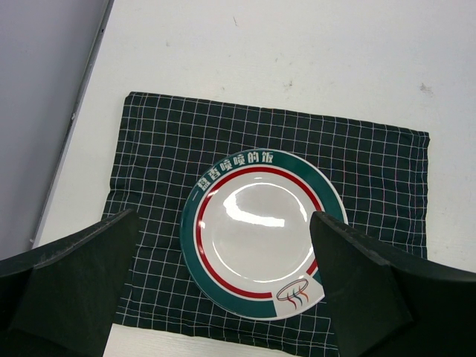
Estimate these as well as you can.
**Question:** Is the gripper to the right or left of the plate at (245, 237) in the image?
**Answer:** left

**Question:** Is the plate at (245, 237) on the right-hand or left-hand side of the dark green checked cloth at (172, 137) in this picture?
**Answer:** right

**Question:** Toward the plate at (245, 237), does the dark green checked cloth at (172, 137) need to move up or down in the image?
**Answer:** down

